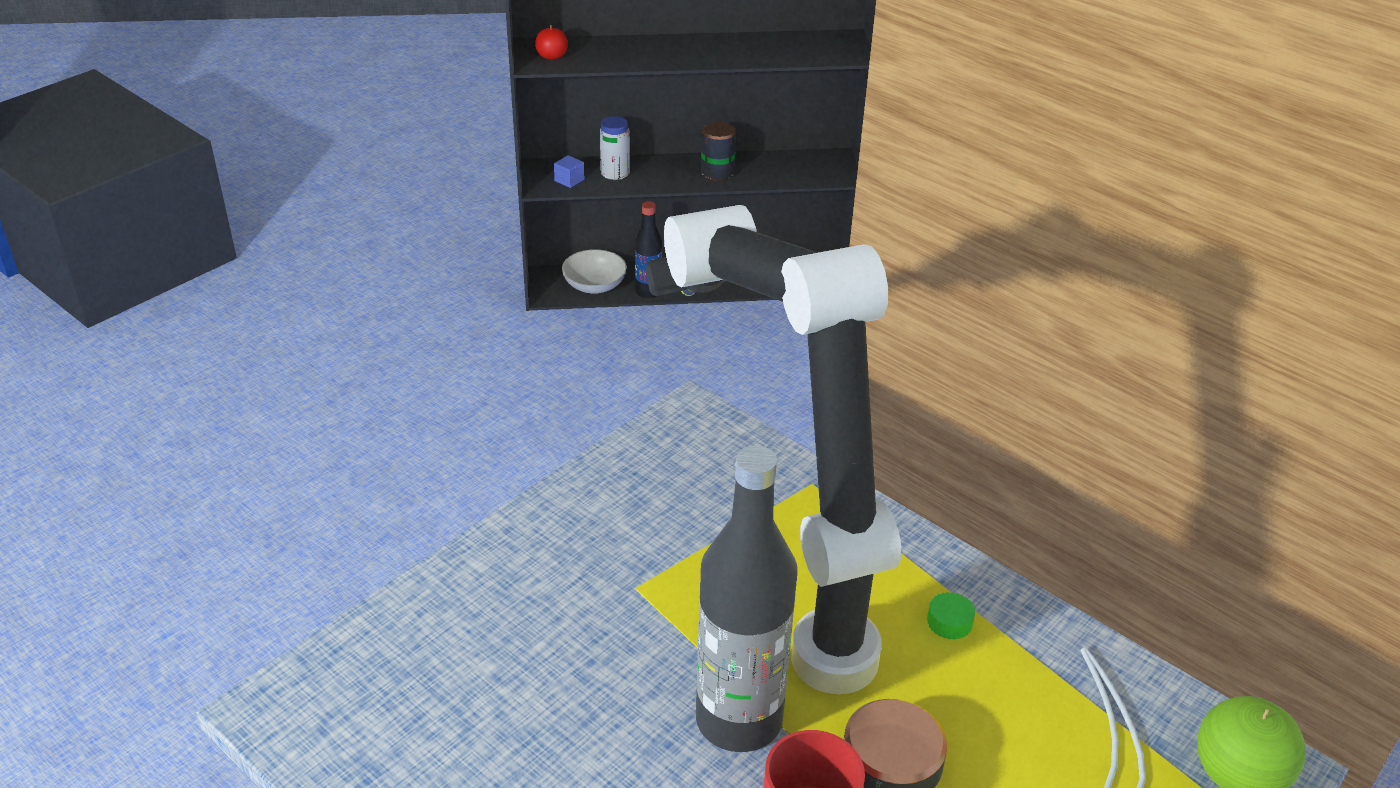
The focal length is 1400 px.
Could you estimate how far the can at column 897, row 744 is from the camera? 115.8 centimetres
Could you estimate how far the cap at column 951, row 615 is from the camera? 129.1 centimetres
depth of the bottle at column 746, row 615 108.0 centimetres
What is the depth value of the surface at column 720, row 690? 114.6 centimetres
